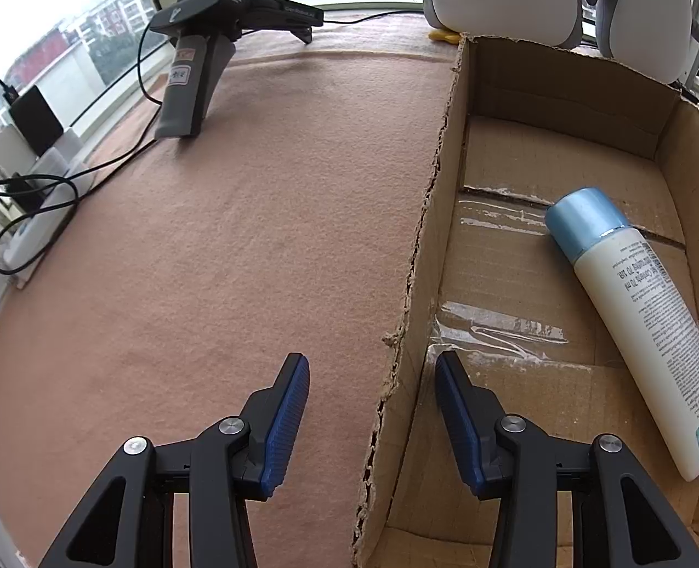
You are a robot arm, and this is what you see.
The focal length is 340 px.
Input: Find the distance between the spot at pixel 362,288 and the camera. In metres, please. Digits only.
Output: 0.147
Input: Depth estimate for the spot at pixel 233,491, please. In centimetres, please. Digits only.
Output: 6.1
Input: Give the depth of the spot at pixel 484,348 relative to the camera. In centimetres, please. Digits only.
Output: 12.1
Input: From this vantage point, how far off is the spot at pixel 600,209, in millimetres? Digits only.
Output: 112
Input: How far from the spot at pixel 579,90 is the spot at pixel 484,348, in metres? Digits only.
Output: 0.167
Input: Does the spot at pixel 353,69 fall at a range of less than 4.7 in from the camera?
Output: No.
